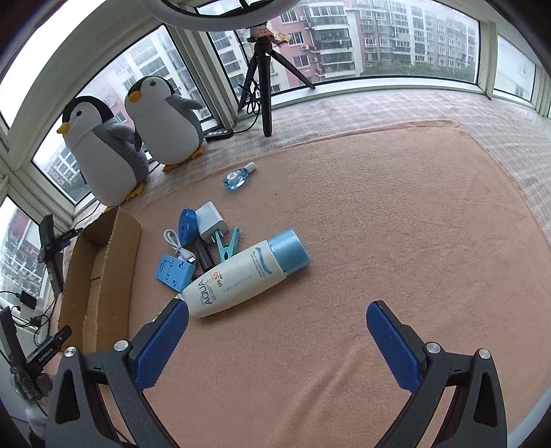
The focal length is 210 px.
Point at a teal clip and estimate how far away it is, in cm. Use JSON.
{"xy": [228, 251], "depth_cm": 24.1}
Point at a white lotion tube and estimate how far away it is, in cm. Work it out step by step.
Pixel: (262, 265)
Endpoints: (233, 256), (254, 295)
Span in the image = √((254 − 233)² + (295 − 256)²) = 44 px
Physical span ≈ 4.6 cm
Depth = focal length × physical span ÷ span in the image = 210 × 4.6 ÷ 44 = 22.0 cm
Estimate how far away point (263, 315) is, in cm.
20.5
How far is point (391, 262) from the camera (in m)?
0.196
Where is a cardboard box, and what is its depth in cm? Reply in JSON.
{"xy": [100, 307], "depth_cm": 19.2}
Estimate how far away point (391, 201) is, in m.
0.230
